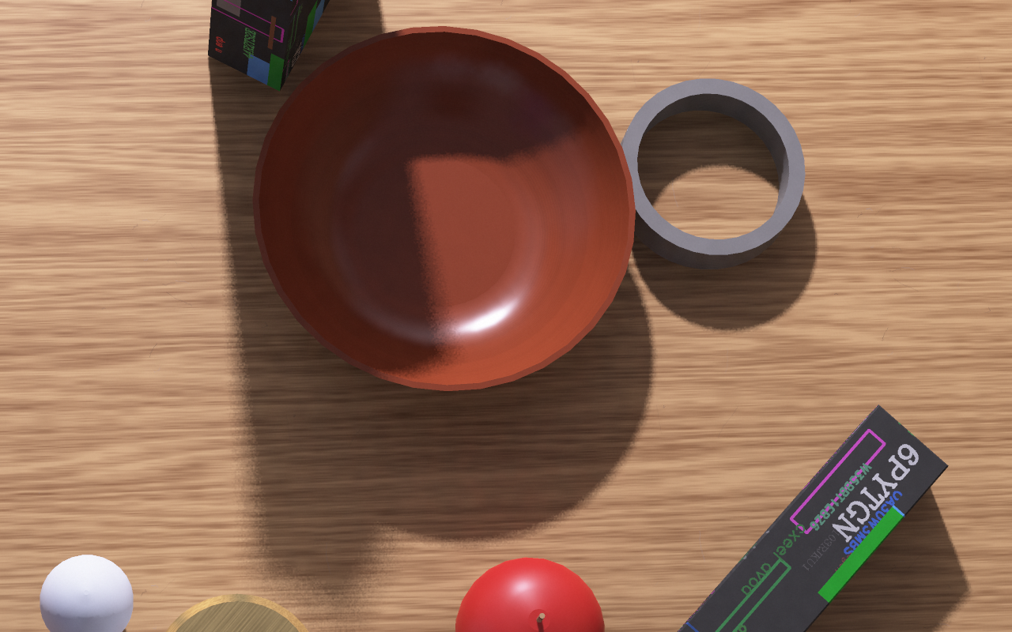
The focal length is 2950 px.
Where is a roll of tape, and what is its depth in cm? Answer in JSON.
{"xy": [757, 120], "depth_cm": 147.0}
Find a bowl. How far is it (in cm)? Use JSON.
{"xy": [443, 208], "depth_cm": 144.7}
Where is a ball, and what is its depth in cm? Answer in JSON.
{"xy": [86, 596], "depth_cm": 133.2}
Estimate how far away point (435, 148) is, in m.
1.455
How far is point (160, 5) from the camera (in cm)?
146.3
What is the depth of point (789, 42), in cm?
149.9
